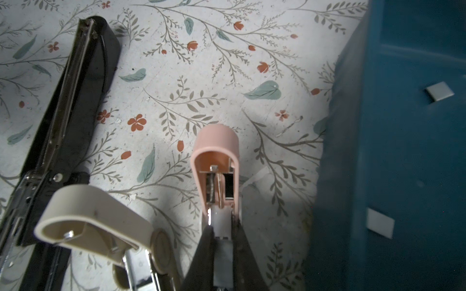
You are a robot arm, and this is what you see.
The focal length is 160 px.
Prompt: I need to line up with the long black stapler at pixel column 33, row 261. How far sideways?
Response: 13.0 cm left.

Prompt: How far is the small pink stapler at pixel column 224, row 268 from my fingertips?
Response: Roughly 1.5 cm.

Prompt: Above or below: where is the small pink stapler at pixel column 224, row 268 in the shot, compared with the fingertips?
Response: Below.

